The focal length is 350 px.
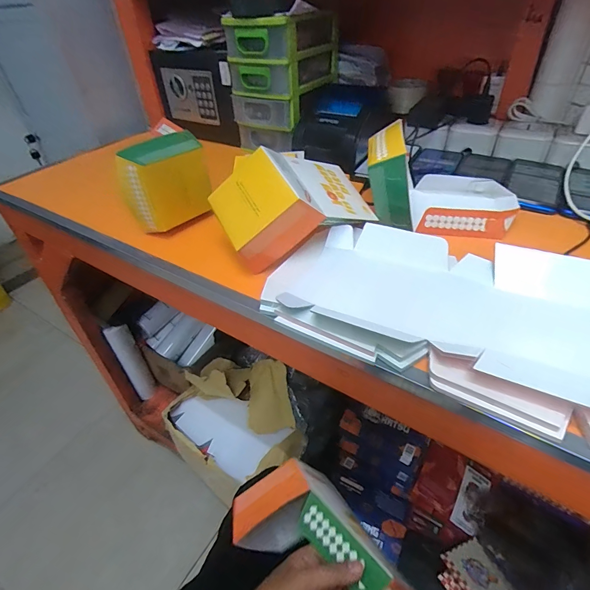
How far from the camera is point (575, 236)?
44.6cm

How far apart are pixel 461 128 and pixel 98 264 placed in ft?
2.655

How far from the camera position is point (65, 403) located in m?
1.556

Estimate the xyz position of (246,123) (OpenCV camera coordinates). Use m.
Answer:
(-0.096, -0.344, 0.707)

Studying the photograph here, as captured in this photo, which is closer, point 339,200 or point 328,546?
point 328,546

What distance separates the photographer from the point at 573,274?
34.2 cm

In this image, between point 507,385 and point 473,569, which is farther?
point 473,569

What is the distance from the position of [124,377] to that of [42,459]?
0.730 metres

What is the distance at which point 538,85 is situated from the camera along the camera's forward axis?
628mm

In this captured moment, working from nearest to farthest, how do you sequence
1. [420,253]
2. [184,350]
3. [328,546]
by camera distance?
[328,546] < [420,253] < [184,350]

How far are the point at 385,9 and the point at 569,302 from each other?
64.8 centimetres

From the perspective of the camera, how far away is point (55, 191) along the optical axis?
32.02 inches

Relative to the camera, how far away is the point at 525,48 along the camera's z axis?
60.8 cm

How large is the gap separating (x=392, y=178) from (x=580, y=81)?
1.519ft

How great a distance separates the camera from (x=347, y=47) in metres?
0.707

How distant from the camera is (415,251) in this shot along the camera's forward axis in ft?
1.306

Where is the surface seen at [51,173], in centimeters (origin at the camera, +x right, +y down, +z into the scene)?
(-52.1, -25.9, 75.5)

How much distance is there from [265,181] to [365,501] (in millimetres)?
739

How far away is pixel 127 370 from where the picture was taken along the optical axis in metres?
1.073

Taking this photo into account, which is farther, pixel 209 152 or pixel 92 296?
pixel 92 296

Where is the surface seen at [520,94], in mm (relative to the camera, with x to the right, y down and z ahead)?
(413, -367, 648)

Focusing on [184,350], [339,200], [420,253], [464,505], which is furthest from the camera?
[184,350]

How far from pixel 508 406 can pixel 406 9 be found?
2.447ft
